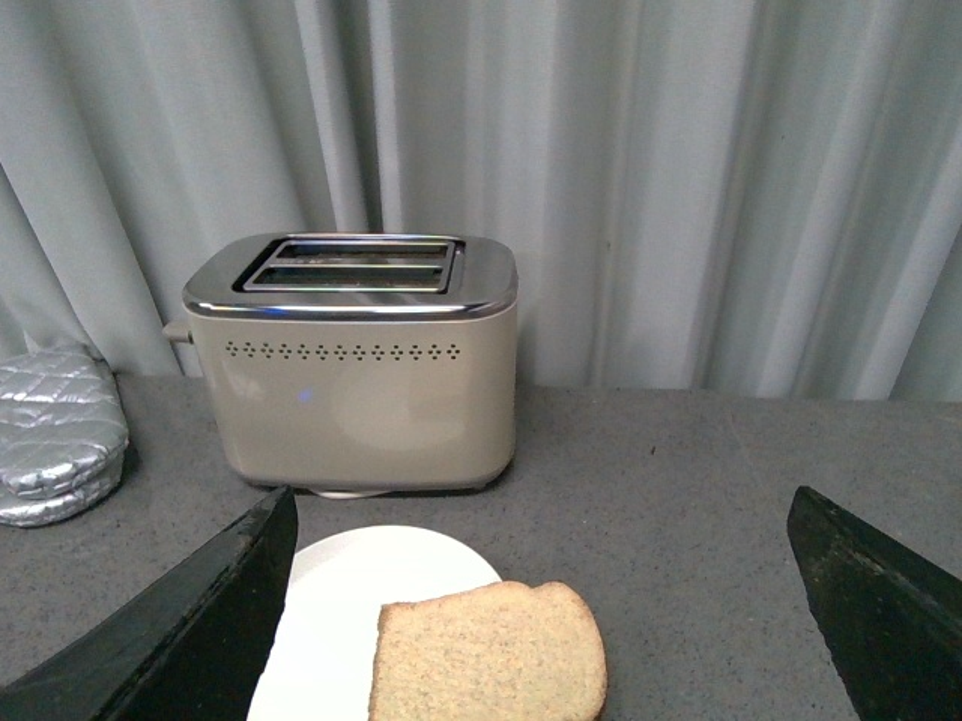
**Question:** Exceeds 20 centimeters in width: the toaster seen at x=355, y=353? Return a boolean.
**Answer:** true

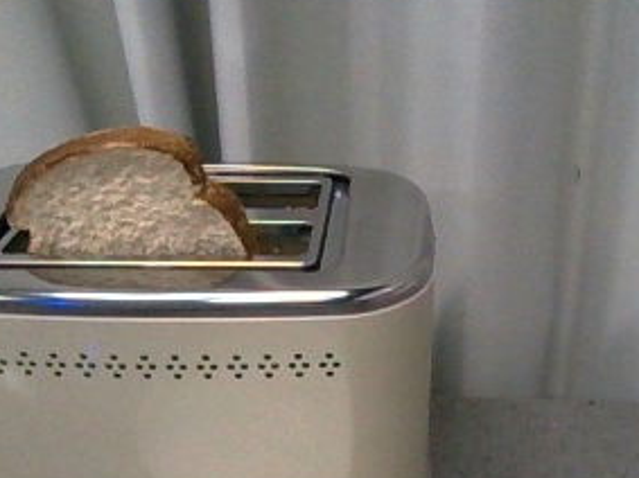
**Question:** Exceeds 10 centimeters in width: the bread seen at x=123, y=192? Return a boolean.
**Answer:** false

